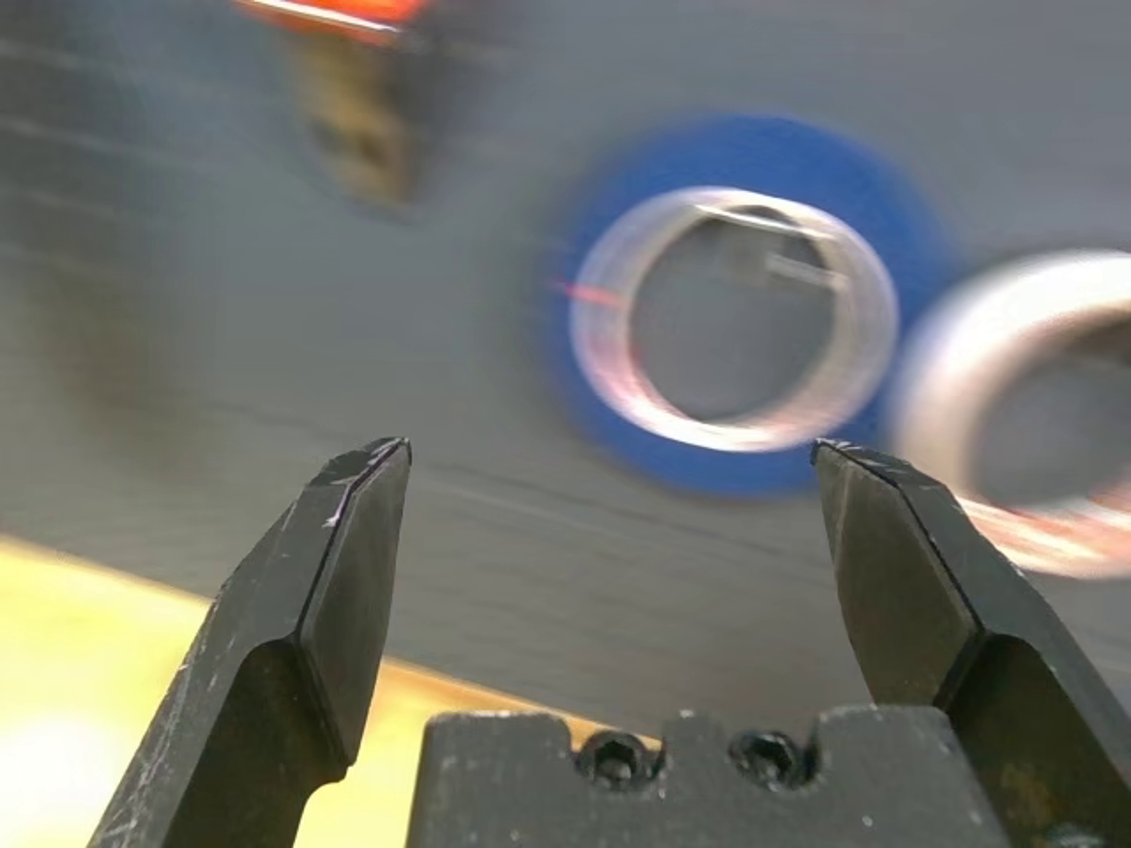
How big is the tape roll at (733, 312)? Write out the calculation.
Real span ~ 11.6 cm
Edge pixels: (656, 477), (820, 129)
Span in pixels = sqrt((820 - 656)**2 + (477 - 129)**2) = 385 px
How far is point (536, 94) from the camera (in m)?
0.199
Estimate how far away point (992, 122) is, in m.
0.176
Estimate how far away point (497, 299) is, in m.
0.236
